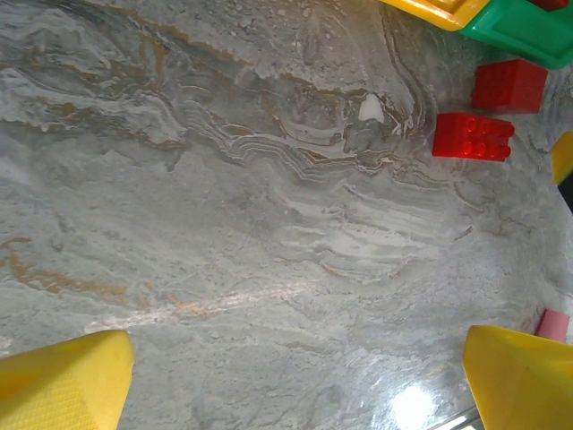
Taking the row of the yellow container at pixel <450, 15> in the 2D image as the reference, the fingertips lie below it.
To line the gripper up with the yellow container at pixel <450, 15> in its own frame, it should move 9.0 cm to the right and 8.9 cm up.
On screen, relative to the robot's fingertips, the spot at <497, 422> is lower.
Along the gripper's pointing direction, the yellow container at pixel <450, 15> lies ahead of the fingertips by 16.6 cm.
